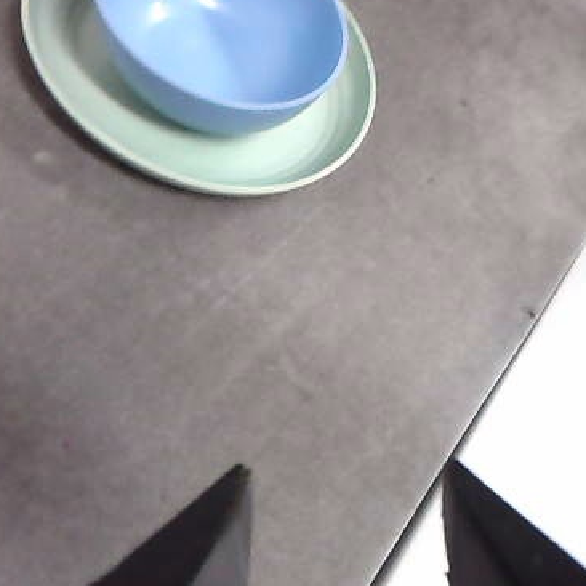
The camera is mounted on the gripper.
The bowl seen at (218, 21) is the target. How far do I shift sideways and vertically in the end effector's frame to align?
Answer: Move the gripper 8.1 cm to the left and 8.0 cm up.
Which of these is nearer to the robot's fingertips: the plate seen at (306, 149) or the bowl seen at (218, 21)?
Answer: Should be the plate.
